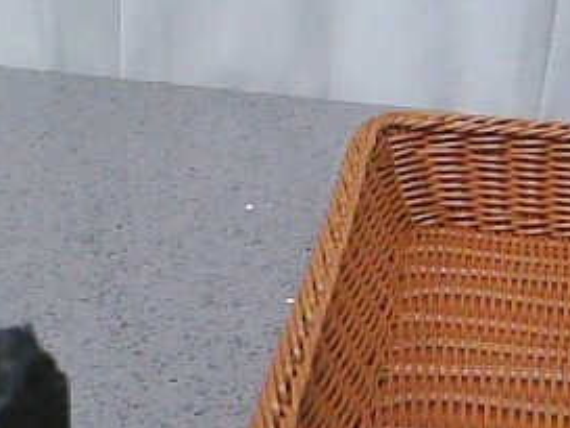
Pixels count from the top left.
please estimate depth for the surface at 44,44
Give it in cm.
78.7 centimetres.

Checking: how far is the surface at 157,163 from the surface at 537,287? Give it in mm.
267 millimetres.

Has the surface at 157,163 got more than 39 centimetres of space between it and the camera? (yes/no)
Yes.

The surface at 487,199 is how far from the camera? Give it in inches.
22.6 inches.

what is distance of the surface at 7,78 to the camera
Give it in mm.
787 millimetres.

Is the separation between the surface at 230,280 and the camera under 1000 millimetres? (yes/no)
Yes.

